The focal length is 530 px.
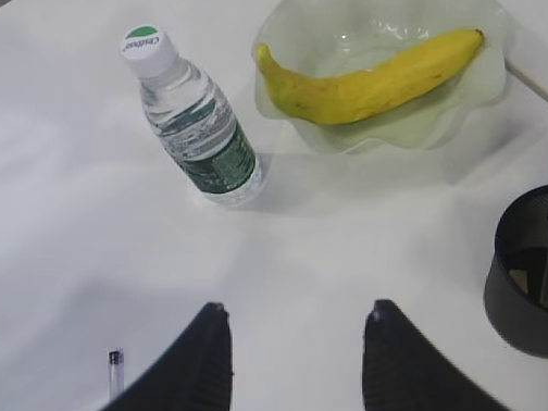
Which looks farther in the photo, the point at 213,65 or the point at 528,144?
the point at 213,65

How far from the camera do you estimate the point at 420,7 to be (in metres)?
0.499

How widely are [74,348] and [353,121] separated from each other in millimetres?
308

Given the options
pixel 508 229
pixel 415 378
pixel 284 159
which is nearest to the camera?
pixel 415 378

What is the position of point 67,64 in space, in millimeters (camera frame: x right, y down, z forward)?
(-236, -162, 629)

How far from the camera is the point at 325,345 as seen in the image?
402 millimetres

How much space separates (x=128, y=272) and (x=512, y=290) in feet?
1.047

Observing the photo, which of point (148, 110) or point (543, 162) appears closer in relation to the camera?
point (148, 110)

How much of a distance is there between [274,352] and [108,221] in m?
0.209

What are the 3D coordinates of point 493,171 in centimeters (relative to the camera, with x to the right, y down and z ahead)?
(18.0, -2.8, 43.1)

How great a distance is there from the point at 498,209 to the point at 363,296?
127mm

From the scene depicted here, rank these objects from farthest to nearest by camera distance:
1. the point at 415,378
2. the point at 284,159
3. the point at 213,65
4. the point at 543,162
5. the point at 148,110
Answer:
the point at 213,65
the point at 284,159
the point at 543,162
the point at 148,110
the point at 415,378

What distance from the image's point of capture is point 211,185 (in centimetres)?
44.4

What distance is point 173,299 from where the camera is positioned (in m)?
0.453

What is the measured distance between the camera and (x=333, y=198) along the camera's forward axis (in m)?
0.459

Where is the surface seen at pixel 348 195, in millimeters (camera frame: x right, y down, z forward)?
(64, -9, 456)

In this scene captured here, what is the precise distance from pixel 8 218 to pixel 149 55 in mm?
296

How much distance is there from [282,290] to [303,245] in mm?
43

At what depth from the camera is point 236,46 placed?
1.884 ft

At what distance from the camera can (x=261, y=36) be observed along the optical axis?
49.2 cm

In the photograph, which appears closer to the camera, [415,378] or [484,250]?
[415,378]

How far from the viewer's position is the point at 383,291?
409 millimetres

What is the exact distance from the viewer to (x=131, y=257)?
484mm
